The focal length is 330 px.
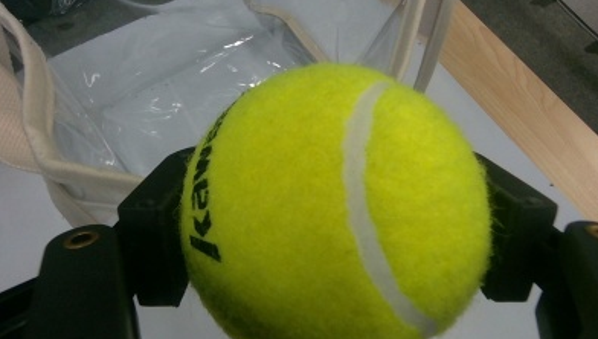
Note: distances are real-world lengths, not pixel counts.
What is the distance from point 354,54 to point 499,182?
313 mm

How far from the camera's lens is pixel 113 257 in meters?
0.065

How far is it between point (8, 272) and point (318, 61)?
0.359 meters

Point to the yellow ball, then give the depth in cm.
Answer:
[333, 213], 5.6 cm

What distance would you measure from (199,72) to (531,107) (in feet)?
1.229

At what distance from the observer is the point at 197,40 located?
375mm

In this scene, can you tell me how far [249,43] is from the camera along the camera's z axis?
0.372 m

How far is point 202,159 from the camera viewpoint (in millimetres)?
72

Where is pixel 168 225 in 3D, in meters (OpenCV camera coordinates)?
(-0.029, 0.012, 0.074)

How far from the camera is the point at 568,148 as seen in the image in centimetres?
35.9

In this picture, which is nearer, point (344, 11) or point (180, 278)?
point (180, 278)

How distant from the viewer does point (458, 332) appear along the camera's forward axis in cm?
28.0

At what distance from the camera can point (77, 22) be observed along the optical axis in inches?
14.13

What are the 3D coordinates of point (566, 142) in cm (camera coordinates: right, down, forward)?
(29.2, -2.9, 36.1)

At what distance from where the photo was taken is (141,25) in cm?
38.4

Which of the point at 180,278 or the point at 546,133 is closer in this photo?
the point at 180,278

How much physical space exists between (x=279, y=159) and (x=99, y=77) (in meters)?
0.380

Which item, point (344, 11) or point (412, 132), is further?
point (344, 11)
